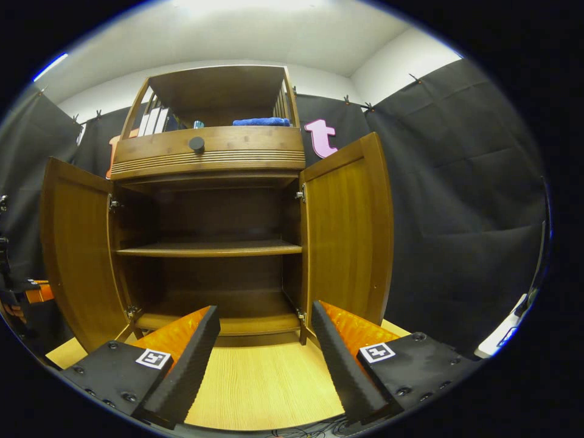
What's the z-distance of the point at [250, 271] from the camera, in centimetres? Roughly 77.8 centimetres.
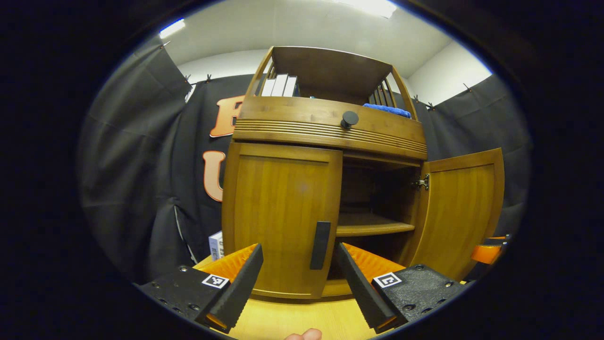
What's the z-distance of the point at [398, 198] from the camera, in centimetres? Roughly 45.5 centimetres.
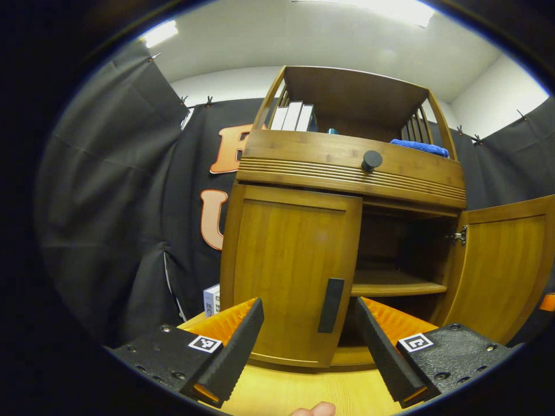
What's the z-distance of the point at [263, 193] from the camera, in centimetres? Roughly 38.5 centimetres.
